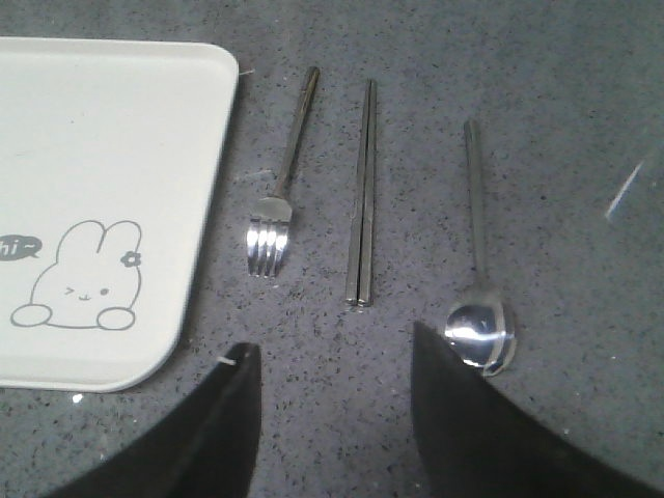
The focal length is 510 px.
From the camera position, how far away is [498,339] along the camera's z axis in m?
0.271

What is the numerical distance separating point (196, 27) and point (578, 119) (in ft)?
1.006

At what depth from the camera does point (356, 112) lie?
1.212 ft

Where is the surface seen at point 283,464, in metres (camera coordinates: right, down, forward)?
(-0.021, 0.106, 0.240)

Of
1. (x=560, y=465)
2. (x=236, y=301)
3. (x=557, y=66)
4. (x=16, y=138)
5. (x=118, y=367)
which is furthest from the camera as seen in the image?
(x=557, y=66)

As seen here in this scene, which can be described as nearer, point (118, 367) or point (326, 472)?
point (326, 472)

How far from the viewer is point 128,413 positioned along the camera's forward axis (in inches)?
9.98

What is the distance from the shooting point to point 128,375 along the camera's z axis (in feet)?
0.851

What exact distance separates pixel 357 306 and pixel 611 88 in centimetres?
26.0

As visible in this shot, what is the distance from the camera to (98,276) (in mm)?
294

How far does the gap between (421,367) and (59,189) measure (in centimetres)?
30.2

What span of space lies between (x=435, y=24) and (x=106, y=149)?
0.277 m

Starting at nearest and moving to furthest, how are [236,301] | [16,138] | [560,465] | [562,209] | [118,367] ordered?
[560,465] < [118,367] < [236,301] < [562,209] < [16,138]

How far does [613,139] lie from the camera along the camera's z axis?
1.150 feet

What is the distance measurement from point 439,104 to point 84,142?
251mm

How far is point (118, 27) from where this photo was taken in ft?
1.404

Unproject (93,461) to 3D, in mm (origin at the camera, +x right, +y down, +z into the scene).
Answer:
(-110, 105, 242)

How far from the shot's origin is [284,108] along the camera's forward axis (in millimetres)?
373

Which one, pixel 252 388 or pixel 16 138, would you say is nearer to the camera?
pixel 252 388

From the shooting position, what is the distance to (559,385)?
0.848ft

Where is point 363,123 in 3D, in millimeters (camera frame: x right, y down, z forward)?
(25, -79, 360)

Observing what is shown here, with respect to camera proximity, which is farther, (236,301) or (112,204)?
(112,204)
